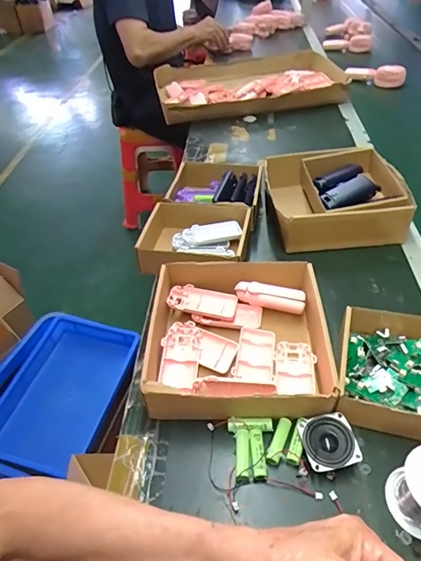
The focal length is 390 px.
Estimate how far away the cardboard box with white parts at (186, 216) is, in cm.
67.2
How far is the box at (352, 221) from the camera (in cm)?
71.2
